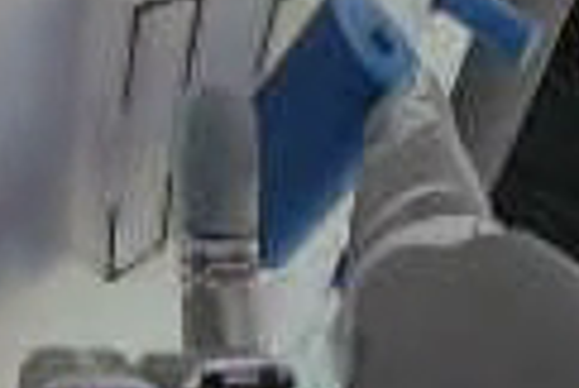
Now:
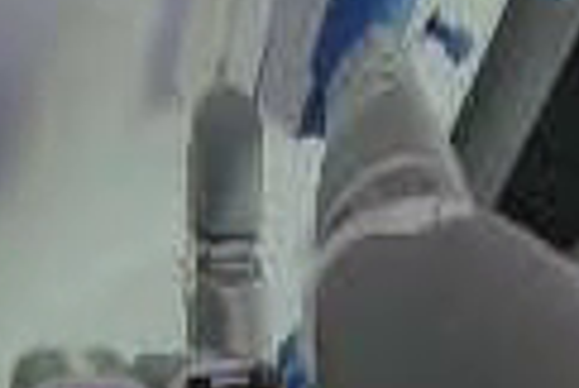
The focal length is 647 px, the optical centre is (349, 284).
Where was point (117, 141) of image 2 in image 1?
[5, 312]
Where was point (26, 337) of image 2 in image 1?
out of view
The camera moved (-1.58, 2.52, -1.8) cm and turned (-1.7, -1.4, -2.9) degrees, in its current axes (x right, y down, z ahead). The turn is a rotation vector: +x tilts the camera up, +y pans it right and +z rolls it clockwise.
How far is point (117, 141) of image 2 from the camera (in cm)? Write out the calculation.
Same point in image 1: (5, 312)
Lens distortion: too large to triangulate
Depth by eye ~ 15.0 cm
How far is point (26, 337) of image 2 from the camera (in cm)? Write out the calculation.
Same point in image 1: out of view, so can't triangulate
Depth by eye ~ 15.7 cm
